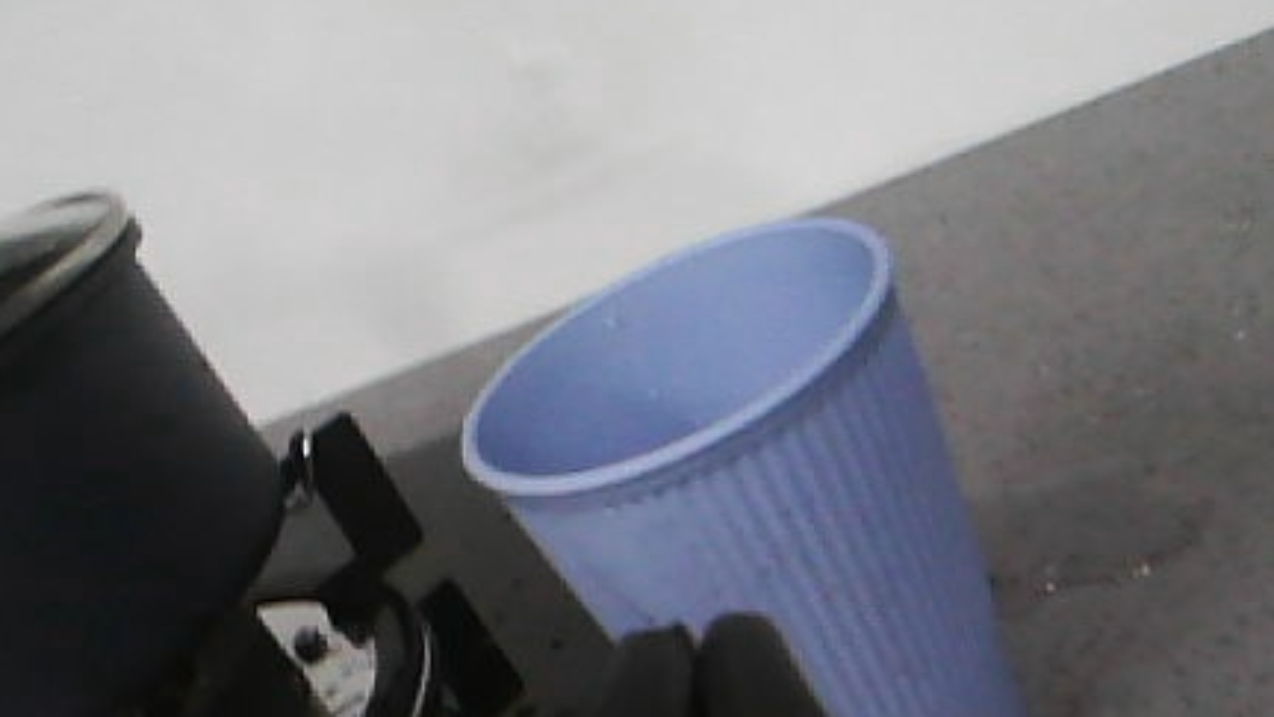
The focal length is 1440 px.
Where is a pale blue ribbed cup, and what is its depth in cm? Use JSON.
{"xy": [712, 441], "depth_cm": 21.2}
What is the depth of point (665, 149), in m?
0.59
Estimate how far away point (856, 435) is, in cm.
22.4
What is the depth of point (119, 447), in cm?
29.6
